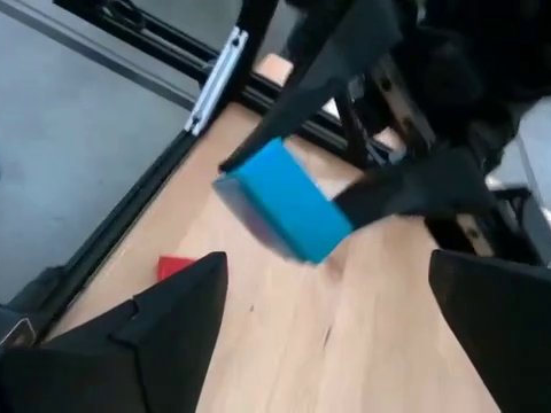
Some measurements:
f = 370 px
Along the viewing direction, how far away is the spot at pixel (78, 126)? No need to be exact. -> Estimated at 158 cm.
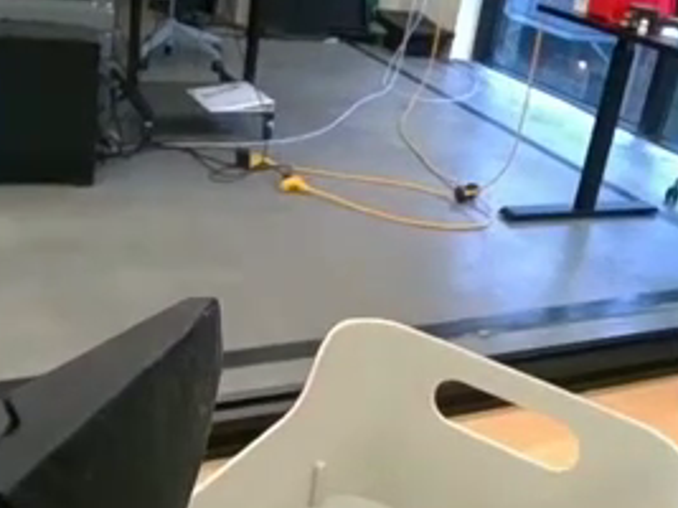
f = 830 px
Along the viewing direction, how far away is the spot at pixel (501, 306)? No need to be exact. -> Estimated at 244 cm.
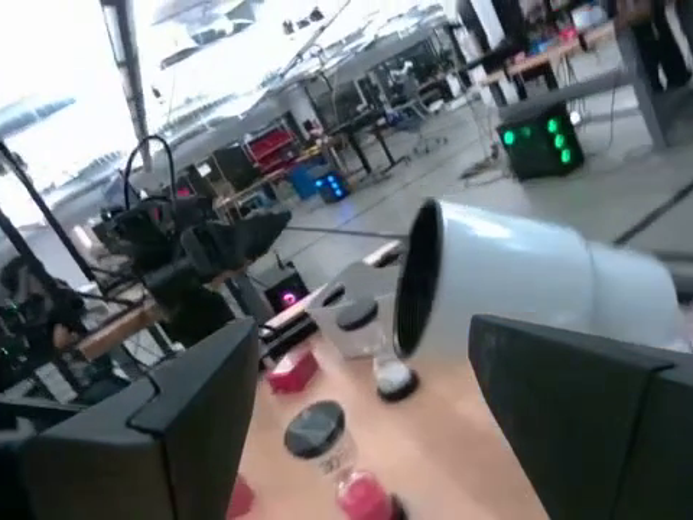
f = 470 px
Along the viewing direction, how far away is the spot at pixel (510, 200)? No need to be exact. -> Estimated at 354 cm.
